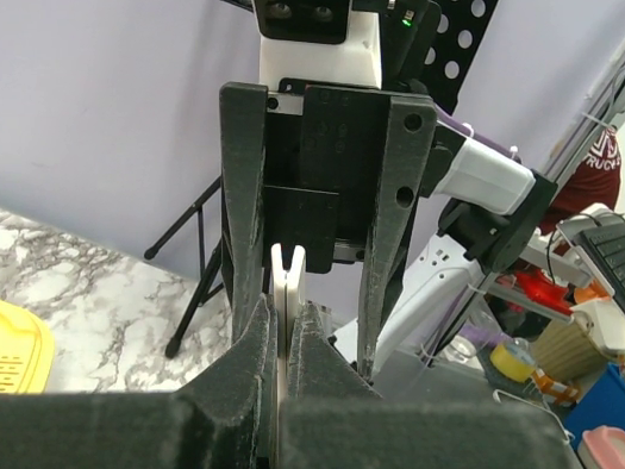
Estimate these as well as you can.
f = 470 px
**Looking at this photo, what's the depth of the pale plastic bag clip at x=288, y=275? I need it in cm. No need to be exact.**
Depth: 13 cm.

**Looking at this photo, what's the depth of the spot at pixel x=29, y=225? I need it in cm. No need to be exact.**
Depth: 76 cm.

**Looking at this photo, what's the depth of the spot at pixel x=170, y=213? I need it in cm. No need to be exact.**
Depth: 82 cm.

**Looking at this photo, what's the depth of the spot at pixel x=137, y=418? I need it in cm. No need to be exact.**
Depth: 3 cm.

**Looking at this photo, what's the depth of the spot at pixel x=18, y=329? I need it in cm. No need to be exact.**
Depth: 46 cm.

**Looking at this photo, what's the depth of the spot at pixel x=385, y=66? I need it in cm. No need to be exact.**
Depth: 28 cm.

